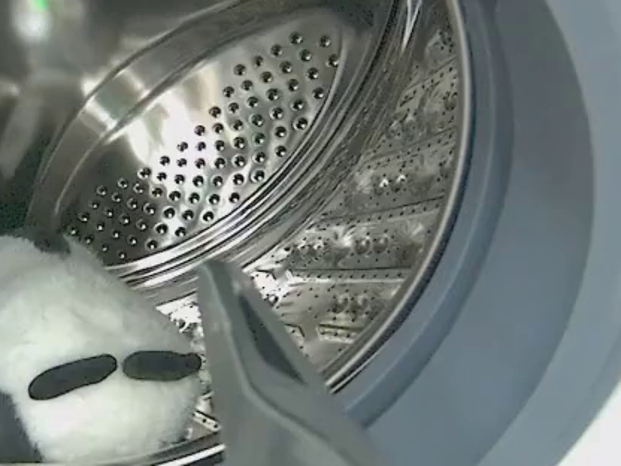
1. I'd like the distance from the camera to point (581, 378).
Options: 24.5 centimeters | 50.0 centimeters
24.5 centimeters
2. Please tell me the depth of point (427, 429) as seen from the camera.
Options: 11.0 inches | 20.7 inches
11.0 inches
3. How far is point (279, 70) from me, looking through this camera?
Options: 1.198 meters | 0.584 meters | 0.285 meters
0.584 meters
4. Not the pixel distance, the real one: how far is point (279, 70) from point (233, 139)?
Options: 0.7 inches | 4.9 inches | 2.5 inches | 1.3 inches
2.5 inches
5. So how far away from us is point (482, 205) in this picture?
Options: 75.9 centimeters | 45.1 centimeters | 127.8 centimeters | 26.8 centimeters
26.8 centimeters
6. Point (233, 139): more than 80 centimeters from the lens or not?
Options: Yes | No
No
